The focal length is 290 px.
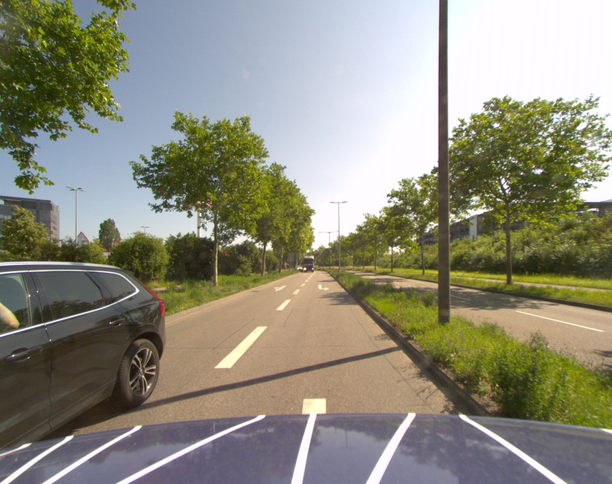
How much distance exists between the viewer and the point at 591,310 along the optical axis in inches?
386

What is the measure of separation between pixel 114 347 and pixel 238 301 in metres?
11.4

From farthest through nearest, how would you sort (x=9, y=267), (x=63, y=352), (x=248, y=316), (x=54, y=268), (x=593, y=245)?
(x=593, y=245) → (x=54, y=268) → (x=9, y=267) → (x=248, y=316) → (x=63, y=352)

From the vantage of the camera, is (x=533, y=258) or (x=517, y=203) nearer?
(x=517, y=203)

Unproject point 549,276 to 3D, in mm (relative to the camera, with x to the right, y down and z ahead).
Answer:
(20959, 2965, 24306)

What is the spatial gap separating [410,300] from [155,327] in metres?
6.96

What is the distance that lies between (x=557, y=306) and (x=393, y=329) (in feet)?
31.5

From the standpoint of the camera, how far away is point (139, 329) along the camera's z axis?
350 centimetres

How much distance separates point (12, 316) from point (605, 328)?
456 inches

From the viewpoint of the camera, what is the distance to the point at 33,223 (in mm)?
21838

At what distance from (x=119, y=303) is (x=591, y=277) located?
3139 cm

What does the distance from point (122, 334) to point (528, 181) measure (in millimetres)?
17516

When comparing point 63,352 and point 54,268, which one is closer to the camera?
point 63,352

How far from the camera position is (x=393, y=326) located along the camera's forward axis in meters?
6.13

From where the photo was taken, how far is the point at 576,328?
288 inches

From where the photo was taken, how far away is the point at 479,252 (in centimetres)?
4113

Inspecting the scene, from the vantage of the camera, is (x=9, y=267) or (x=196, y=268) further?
(x=196, y=268)

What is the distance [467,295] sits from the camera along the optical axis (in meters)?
15.0

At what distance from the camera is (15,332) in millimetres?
2238

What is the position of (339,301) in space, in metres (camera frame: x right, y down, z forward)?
(1.51, 2.69, 12.79)

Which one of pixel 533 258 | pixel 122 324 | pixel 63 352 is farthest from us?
pixel 533 258

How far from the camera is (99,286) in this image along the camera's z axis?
3.22 metres

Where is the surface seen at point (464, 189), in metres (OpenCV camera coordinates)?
(9.78, -3.22, 18.11)
